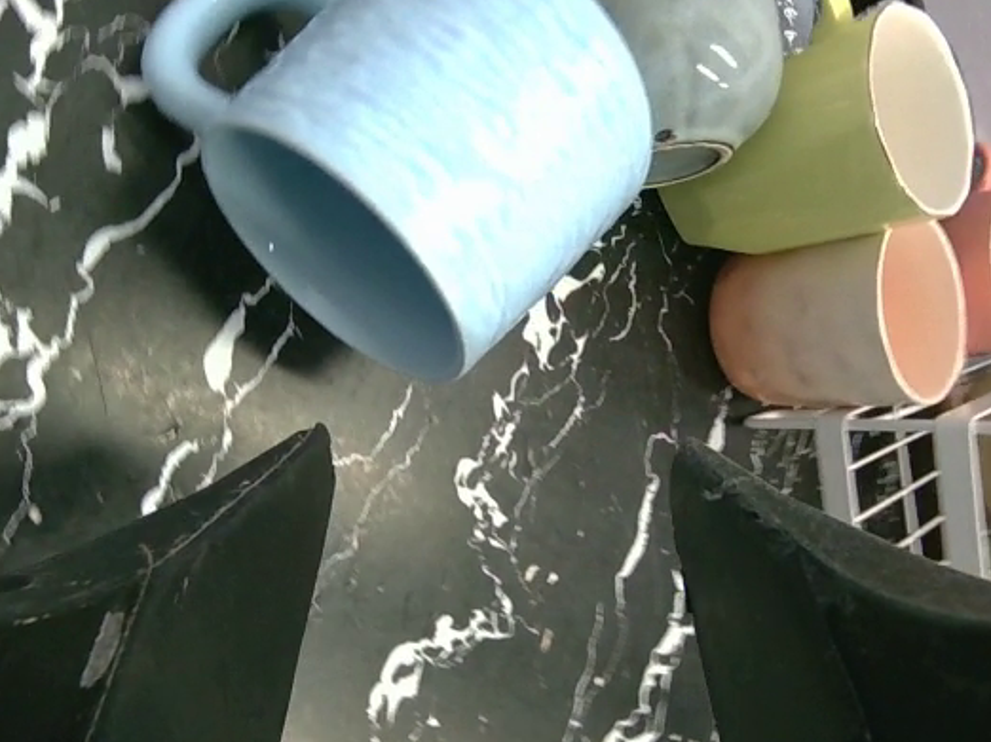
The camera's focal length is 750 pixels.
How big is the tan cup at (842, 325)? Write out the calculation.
Physical size ≈ 11.8 cm
Opposite edges: (715, 347), (962, 306)
Size in pixels = √((962 − 715)² + (347 − 306)²) = 250 px
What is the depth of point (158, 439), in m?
0.211
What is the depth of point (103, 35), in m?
0.208
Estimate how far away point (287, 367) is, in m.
0.236
